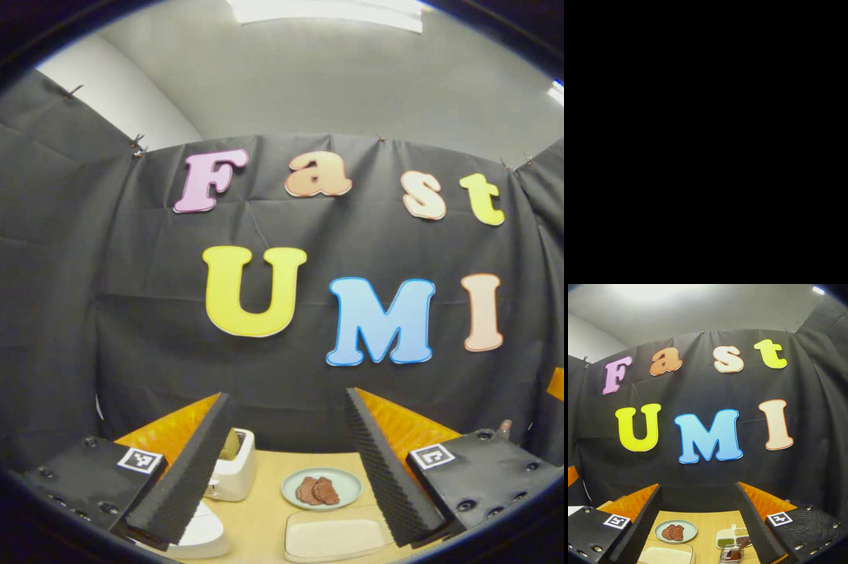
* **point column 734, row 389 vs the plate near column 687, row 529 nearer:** plate near column 687, row 529
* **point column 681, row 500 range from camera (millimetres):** 671
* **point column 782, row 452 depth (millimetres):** 670
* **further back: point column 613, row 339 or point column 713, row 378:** point column 613, row 339
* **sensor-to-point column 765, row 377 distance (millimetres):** 747
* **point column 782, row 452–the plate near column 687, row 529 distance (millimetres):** 640
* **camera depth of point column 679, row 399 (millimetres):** 749
